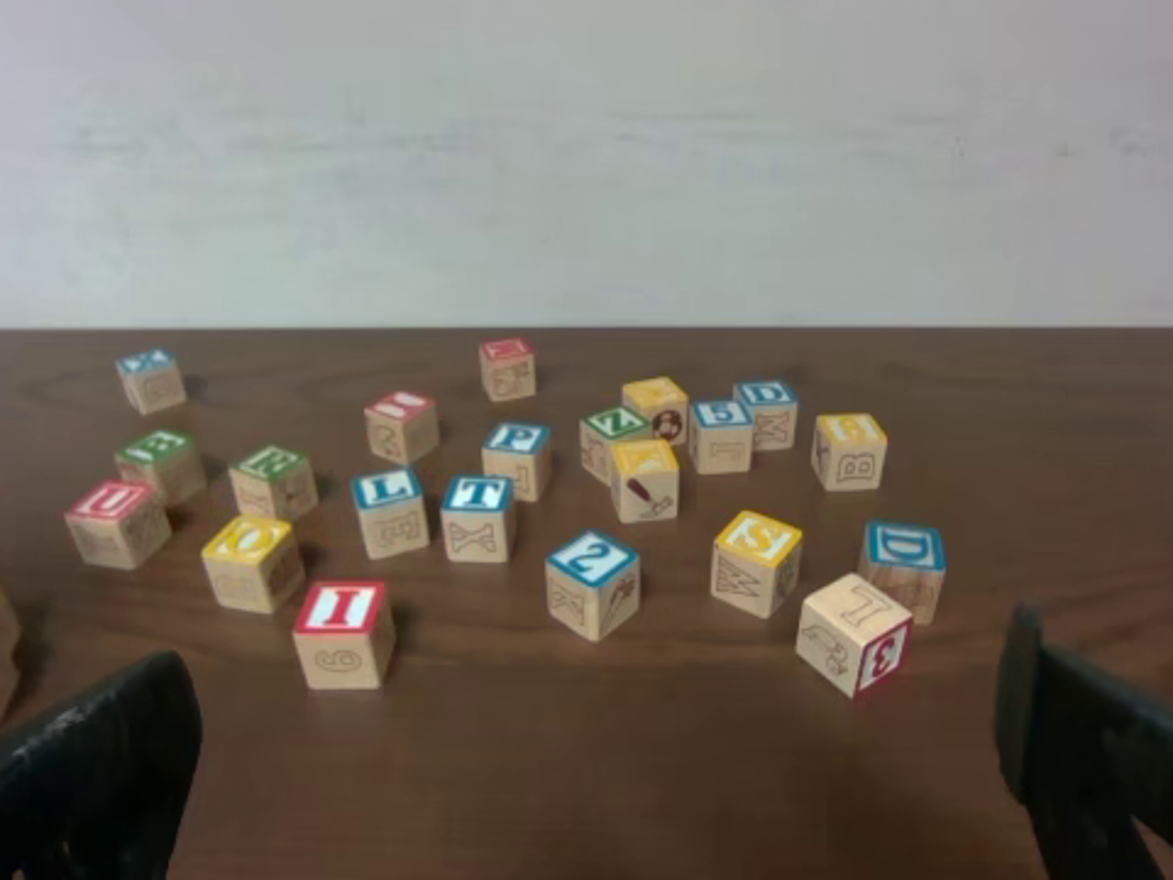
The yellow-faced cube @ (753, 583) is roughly 3.8 centimeters across.
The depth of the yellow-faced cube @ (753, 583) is 34.2 centimeters.
